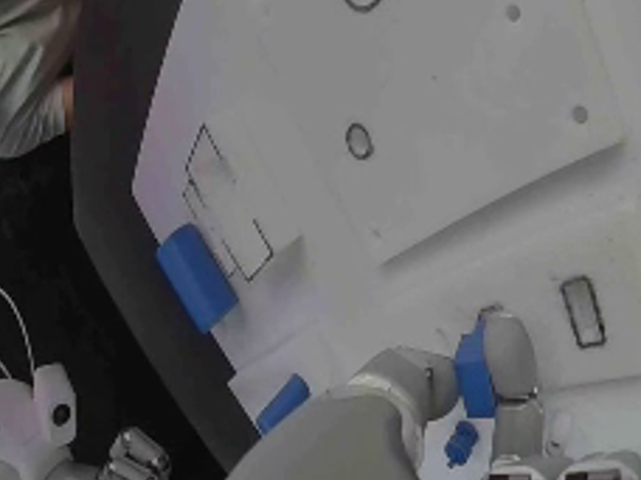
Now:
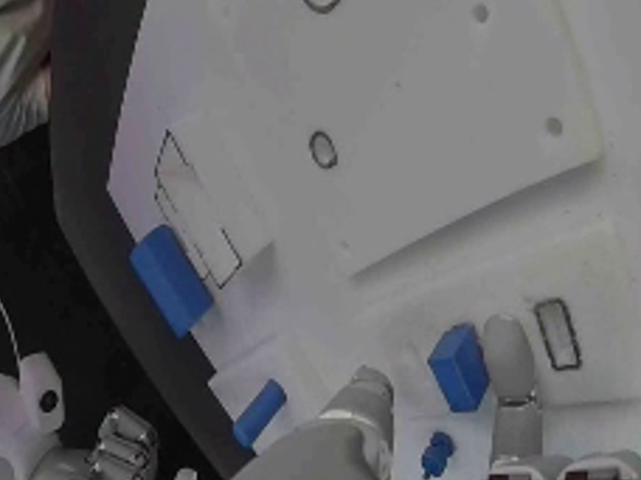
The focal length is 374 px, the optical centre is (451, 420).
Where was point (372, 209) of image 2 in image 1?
[406, 196]
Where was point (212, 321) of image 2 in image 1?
[234, 320]
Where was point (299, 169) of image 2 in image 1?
[334, 161]
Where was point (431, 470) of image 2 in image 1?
[456, 458]
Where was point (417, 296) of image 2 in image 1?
[447, 280]
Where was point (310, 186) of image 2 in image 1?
[345, 177]
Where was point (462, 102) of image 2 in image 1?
[495, 93]
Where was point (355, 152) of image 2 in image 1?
[390, 142]
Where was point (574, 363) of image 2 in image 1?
[599, 340]
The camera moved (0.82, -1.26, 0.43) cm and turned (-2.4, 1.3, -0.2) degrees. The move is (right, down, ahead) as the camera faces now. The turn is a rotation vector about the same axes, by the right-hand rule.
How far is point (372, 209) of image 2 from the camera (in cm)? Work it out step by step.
In image 1: (406, 196)
Lens distortion: too large to triangulate
Estimated depth ~ 12.2 cm
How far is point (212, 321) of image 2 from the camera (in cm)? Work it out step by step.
In image 1: (234, 320)
Lens distortion: too large to triangulate
Estimated depth ~ 24.5 cm
